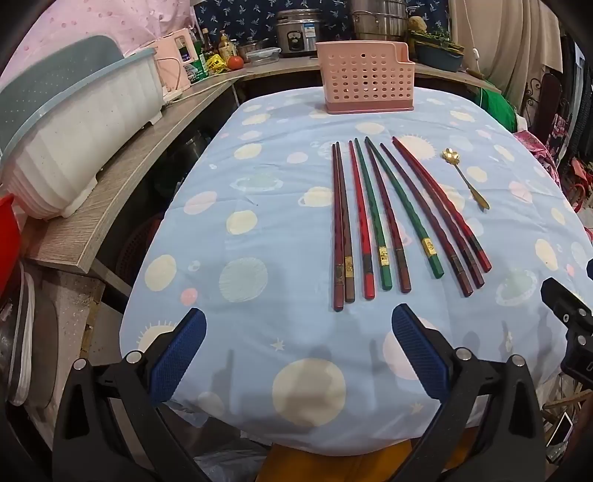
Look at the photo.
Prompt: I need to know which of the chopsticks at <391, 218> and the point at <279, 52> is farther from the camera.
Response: The point at <279, 52> is deeper.

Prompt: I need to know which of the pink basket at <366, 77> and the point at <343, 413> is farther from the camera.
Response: The pink basket at <366, 77> is deeper.

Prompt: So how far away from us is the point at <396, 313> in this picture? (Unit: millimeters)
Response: I'd estimate 108 millimeters.

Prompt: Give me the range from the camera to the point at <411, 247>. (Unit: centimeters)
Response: 19.1 centimeters.

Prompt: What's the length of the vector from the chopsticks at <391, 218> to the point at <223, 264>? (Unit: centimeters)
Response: It comes to 17.1 centimeters.

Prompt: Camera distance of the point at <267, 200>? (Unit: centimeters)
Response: 26.0 centimeters, roughly.

